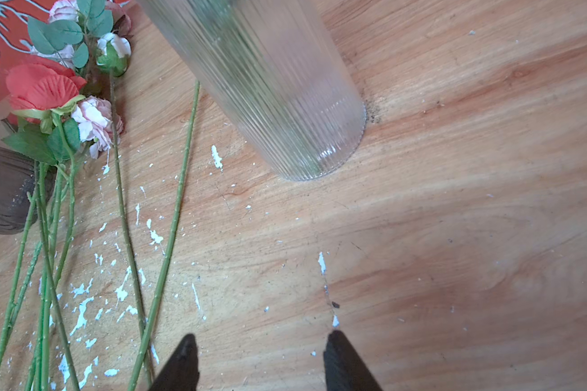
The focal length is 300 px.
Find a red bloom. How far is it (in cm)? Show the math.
Pixel: (44, 84)
Endpoints: (46, 59), (46, 109)
Size in the image = 109 − 59 = 50 px
Physical size ≈ 5.7 cm
Depth = focal length × physical size ÷ size in the image = 300 × 5.7 ÷ 50 = 34.2 cm
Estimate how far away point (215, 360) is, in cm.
20.9
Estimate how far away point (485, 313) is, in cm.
15.0
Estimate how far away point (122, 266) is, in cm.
29.2
